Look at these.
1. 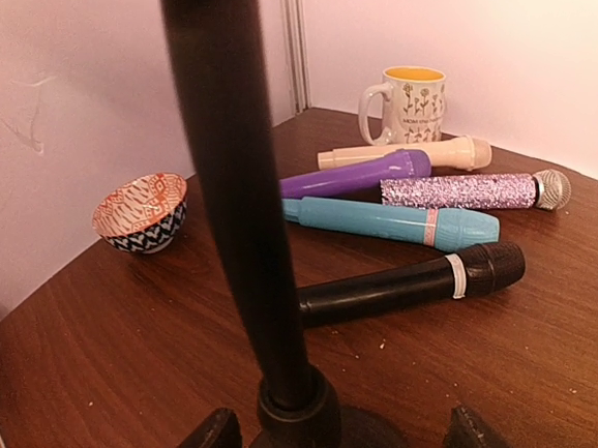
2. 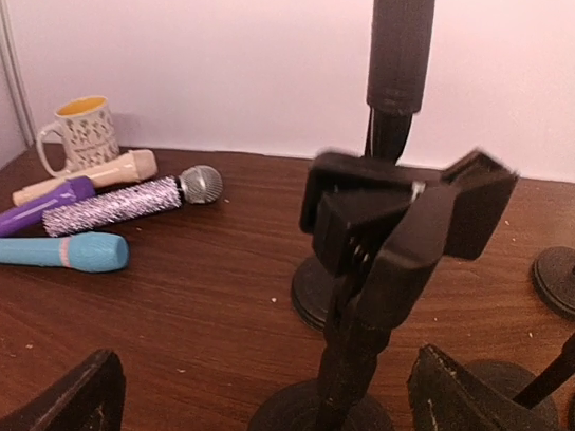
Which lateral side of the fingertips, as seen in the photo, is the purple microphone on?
left
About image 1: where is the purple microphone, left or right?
right
